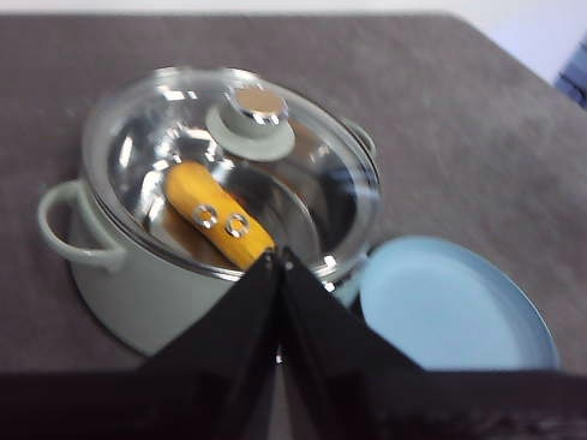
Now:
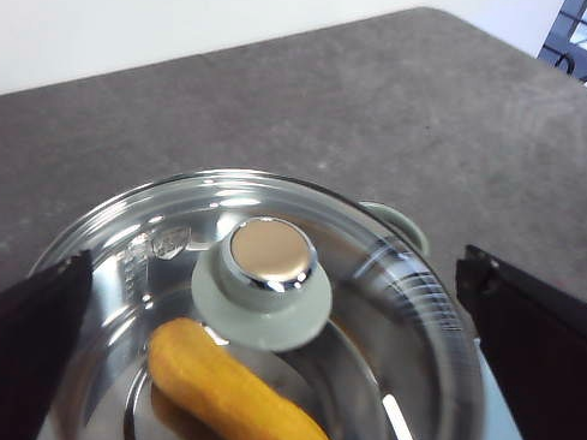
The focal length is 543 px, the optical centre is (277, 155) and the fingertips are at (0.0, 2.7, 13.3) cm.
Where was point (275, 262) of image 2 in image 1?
[260, 107]
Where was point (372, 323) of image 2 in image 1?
[318, 194]
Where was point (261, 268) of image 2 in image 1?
[251, 107]
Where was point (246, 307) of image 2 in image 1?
[237, 133]
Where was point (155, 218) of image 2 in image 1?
[189, 91]
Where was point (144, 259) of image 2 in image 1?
[177, 126]
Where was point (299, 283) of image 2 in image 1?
[273, 123]
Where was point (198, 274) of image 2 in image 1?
[212, 116]
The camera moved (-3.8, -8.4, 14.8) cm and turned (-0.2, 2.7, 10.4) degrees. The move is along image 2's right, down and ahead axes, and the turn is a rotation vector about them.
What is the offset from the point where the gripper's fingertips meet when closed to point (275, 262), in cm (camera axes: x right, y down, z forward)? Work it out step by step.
Match in image 1: (260, 107)
Lens distortion: small
Corrected for the turn = (260, 107) rotated by (0.2, -2.7, -10.4) degrees = (226, 111)
Shift in y = 111 − 262 = -151 px
Pixels from centre = 111 − 155 = -44 px
Depth = (focal length × move down − pixels from centre × move ahead) ÷ shift = (543 × (-8.4) − (-44) × 14.8) ÷ (-151) = (-4561.2 − (-651.2)) ÷ (-151) = -3910 ÷ (-151) = 25.9 cm
Right of the camera = (x − centre x) × depth ÷ focal length = (275 − 277) × 25.9 ÷ 543 = -0.1 cm
Down from the camera = (y − centre y) × depth ÷ focal length = (262 − 155) × 25.9 ÷ 543 = 5.1 cm
Offset = (right, down, depth) − fingertips = (-0.1, 5.1, 25.9) − (0.0, 2.7, 13.3) = (-0.1, 2.4, 12.6) cm
Would closing now pinch that exact spot? no
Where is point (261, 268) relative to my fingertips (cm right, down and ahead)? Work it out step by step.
Match in image 1: (251, 107)
Lens distortion: small
Corrected for the turn = (251, 107) rotated by (0.2, -2.7, -10.4) degrees = (217, 113)
Shift in y = 113 − 268 = -155 px
Pixels from centre = 113 − 155 = -42 px
Depth = (focal length × move down − pixels from centre × move ahead) ÷ shift = (543 × (-8.4) − (-42) × 14.8) ÷ (-155) = (-4561.2 − (-621.6)) ÷ (-155) = -3939.6 ÷ (-155) = 25.4 cm
Right of the camera = (x − centre x) × depth ÷ focal length = (261 − 277) × 25.4 ÷ 543 = -0.7 cm
Down from the camera = (y − centre y) × depth ÷ focal length = (268 − 155) × 25.4 ÷ 543 = 5.3 cm
Offset = (right, down, depth) − fingertips = (-0.7, 5.3, 25.4) − (0.0, 2.7, 13.3) = (-0.7, 2.6, 12.1) cm
Would closing now pinch that exact spot? no
